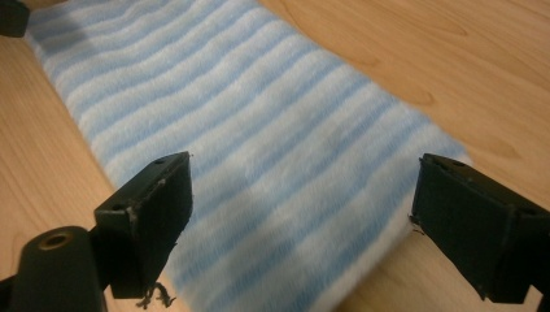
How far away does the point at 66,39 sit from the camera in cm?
20.0

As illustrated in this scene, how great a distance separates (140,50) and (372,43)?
0.162 meters

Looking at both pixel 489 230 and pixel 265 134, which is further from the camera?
pixel 265 134

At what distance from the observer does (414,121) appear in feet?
0.522

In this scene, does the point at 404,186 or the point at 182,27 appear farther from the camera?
the point at 182,27

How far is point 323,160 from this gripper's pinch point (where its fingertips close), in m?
0.045

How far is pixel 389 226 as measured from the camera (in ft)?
0.445

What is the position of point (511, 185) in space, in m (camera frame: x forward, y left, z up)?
(0.141, -0.120, -0.014)

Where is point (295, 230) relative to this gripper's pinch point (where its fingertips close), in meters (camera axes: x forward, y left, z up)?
(0.026, -0.001, -0.028)

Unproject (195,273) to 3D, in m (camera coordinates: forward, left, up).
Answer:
(0.130, 0.036, -0.054)

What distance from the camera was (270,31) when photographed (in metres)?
0.199

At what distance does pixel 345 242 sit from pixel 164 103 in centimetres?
13.5

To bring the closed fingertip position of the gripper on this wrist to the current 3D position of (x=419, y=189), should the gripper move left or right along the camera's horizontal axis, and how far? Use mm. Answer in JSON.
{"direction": "right", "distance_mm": 40}

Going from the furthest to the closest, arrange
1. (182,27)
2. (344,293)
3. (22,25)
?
1. (182,27)
2. (22,25)
3. (344,293)

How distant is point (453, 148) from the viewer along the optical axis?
15.0 centimetres

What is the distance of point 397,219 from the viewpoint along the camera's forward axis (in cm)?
13.7

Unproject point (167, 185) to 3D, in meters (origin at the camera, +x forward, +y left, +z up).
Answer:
(0.081, 0.030, -0.008)

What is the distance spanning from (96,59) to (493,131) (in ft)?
0.834

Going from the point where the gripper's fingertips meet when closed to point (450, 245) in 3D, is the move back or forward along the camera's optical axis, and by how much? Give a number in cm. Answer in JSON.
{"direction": "back", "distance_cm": 3.3}

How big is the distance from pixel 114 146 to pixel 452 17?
239 millimetres

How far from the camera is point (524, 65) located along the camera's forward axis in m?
0.174

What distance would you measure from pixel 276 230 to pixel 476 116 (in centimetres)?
13.1

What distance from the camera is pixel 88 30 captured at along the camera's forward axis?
205mm

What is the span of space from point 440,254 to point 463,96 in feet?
0.315

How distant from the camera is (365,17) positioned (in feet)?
0.661

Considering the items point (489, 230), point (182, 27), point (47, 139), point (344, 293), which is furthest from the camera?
point (182, 27)

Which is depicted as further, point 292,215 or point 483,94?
point 483,94
